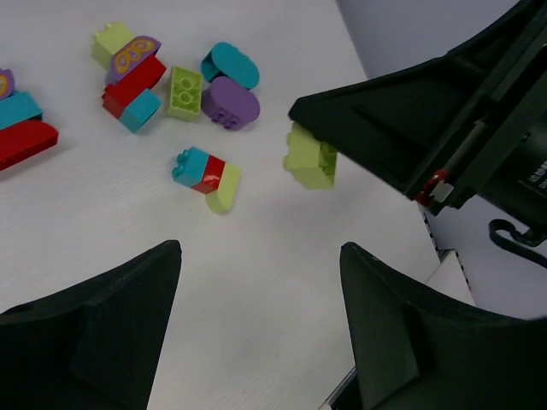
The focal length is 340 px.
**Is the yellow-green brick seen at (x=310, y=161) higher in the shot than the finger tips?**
yes

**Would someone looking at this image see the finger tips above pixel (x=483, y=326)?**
yes

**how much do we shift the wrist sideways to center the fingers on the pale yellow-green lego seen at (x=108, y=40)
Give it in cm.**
left by 14 cm

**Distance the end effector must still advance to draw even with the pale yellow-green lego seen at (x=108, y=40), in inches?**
9 in

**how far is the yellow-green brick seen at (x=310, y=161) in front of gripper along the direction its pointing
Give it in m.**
0.06 m

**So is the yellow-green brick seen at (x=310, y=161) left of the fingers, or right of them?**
right

